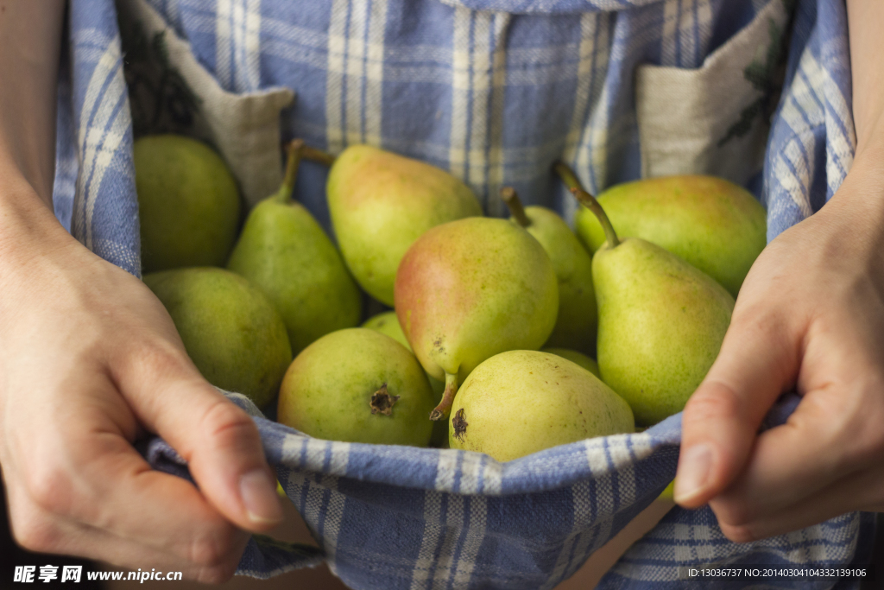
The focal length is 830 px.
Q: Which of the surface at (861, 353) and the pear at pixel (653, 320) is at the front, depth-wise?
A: The surface at (861, 353), it seems.
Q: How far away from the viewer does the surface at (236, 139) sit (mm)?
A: I'd say 365 millimeters.
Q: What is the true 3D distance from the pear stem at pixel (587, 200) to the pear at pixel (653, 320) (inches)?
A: I get 2.3 inches.
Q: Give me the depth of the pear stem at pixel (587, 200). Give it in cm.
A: It's roughly 31.8 centimeters from the lens.
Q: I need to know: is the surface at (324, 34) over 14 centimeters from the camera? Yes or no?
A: Yes.
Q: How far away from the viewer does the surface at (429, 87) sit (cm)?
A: 35.3 centimeters from the camera.
